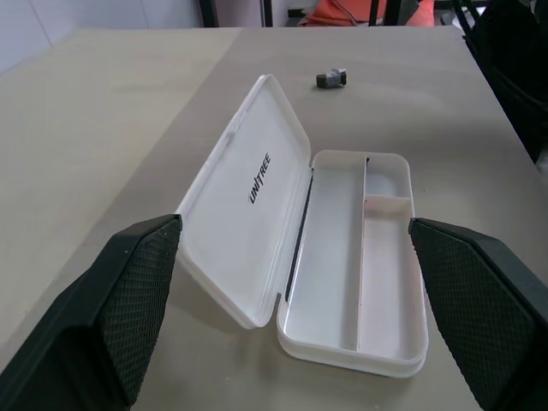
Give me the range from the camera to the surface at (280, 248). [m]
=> about 0.236m
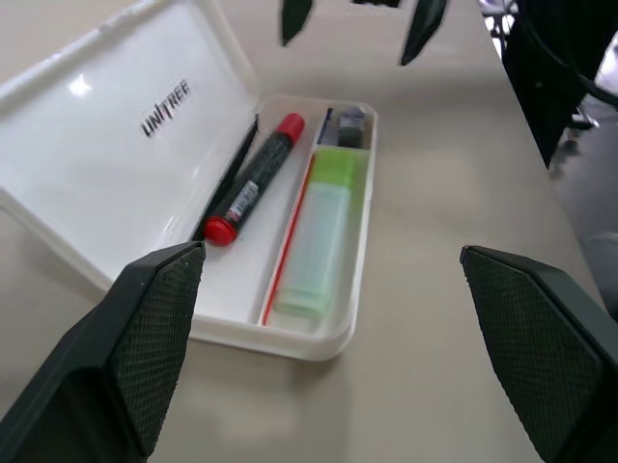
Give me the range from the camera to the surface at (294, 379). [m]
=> about 0.160m
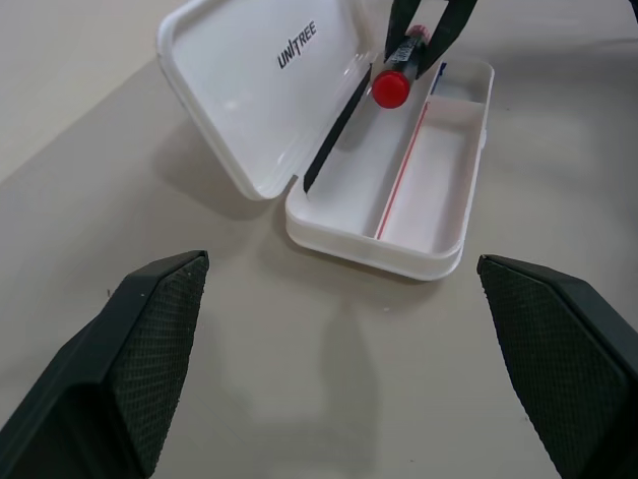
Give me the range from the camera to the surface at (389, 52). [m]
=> about 0.239m
